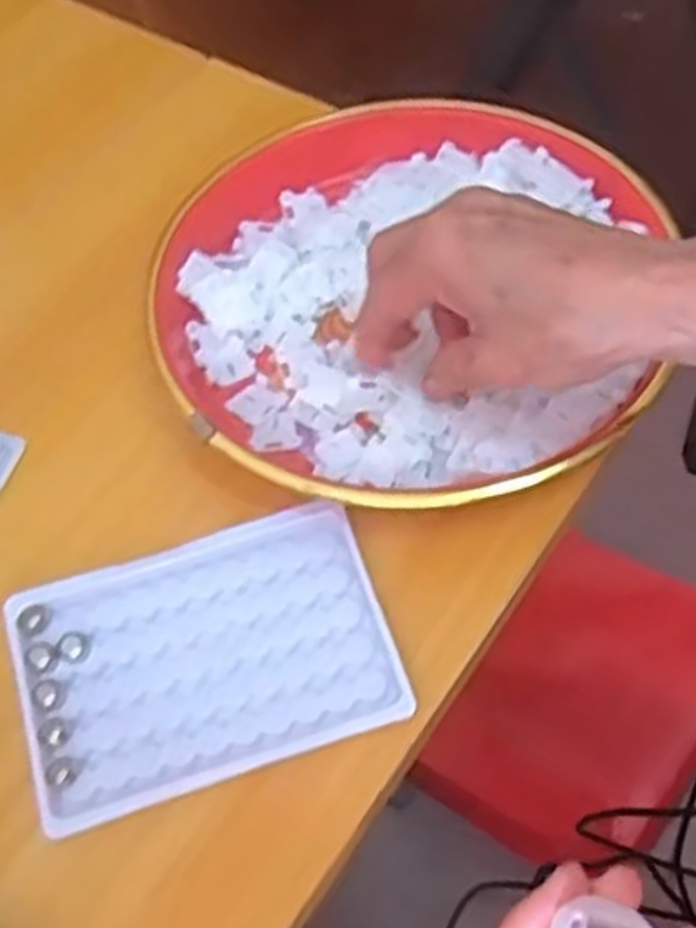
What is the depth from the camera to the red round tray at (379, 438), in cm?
44.5
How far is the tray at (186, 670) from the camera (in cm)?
38.1
